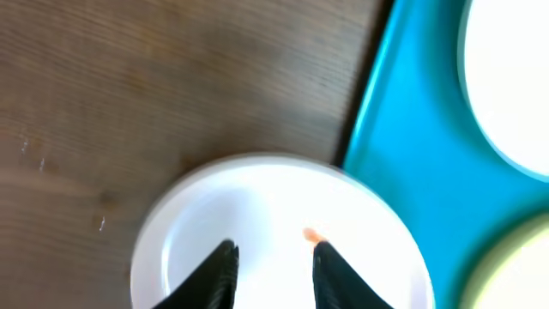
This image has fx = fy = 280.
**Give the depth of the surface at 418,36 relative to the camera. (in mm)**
The depth is 171 millimeters.

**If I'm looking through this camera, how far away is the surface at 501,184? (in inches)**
I'd estimate 7.7 inches.

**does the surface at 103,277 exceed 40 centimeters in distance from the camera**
no

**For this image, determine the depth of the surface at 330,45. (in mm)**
Roughly 172 millimeters from the viewpoint.

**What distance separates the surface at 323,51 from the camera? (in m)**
Around 0.173 meters.

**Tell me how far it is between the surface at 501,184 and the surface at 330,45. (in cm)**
Close to 15.7 centimeters.

